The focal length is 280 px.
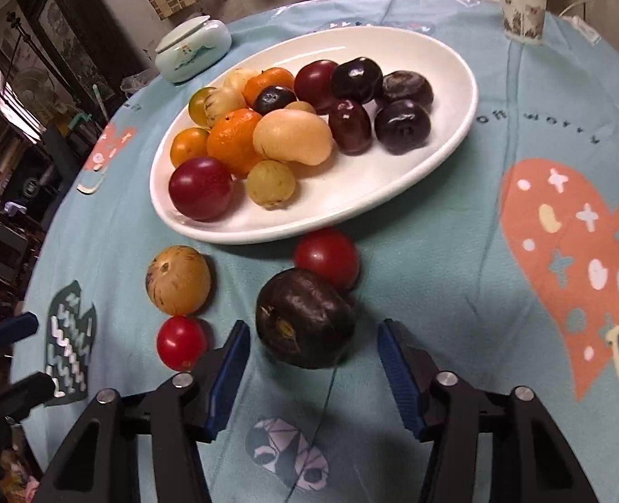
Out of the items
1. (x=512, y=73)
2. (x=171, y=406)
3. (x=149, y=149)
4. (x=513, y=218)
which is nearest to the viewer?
(x=171, y=406)

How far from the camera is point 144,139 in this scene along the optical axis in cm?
29.6

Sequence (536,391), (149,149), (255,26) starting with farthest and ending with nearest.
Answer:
(255,26)
(149,149)
(536,391)

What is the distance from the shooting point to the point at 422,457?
8.9 centimetres

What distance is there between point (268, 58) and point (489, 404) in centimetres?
32.6

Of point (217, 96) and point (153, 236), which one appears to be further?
point (153, 236)

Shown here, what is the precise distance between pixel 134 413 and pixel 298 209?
12.6 centimetres

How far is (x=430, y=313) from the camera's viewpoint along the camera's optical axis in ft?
0.38

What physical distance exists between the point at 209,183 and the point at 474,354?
16.1cm

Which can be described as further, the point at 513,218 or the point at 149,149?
the point at 149,149

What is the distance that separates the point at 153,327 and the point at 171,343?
5.0cm

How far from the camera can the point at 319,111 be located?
18.2 cm

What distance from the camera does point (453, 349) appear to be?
10.6 cm

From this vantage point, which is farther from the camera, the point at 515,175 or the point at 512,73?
the point at 512,73

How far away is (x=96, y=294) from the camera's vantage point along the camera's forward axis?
19.9 centimetres

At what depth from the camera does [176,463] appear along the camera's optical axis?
0.04 meters

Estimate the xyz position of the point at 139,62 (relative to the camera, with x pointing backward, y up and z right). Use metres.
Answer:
(-1.052, 1.051, -0.954)

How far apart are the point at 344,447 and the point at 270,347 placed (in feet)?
0.19

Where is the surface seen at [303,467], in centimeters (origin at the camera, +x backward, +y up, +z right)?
(-10.2, -10.2, -0.4)

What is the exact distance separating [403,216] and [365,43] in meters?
0.19

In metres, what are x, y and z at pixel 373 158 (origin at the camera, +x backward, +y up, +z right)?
(-0.155, 0.055, 0.038)

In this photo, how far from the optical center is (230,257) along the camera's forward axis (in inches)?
6.32

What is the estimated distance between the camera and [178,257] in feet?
0.47
